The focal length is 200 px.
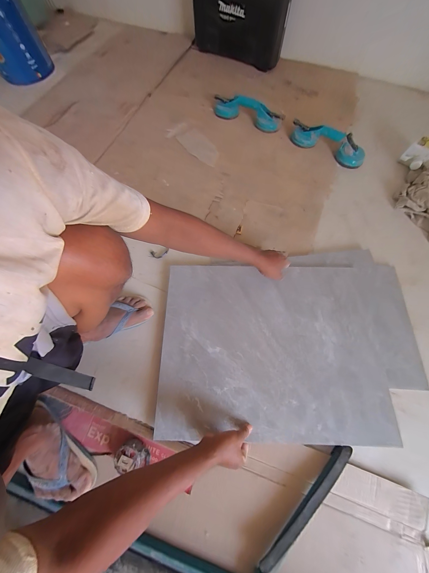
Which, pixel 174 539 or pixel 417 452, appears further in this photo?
pixel 417 452

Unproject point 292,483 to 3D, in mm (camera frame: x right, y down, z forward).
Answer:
(183, 465, 470)

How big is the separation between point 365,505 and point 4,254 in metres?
0.794

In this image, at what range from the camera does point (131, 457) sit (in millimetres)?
458

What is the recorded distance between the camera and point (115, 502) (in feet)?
0.953

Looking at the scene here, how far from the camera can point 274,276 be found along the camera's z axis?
1.777 ft

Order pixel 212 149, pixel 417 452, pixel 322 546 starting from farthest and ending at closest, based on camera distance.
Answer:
1. pixel 212 149
2. pixel 417 452
3. pixel 322 546

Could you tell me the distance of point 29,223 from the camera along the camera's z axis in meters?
0.158

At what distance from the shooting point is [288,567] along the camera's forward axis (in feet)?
1.377

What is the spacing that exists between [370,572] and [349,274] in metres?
0.679

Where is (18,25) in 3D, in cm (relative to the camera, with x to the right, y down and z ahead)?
(-89.8, -119.3, 91.0)

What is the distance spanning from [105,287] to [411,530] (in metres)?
0.813

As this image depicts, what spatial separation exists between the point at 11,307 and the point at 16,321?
16 mm

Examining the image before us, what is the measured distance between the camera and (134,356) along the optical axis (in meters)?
0.571

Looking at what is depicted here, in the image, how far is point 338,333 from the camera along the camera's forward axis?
56.3cm

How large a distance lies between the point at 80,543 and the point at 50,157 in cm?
43.4

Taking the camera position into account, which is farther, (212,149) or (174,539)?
(212,149)

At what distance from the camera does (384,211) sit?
27.67 inches

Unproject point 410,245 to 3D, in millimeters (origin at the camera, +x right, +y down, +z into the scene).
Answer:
(681, -142, 692)

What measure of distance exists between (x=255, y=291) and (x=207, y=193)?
439mm

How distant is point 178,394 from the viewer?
51.9 cm

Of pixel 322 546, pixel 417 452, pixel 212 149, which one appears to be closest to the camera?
pixel 322 546

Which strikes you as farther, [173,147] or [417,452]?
[173,147]
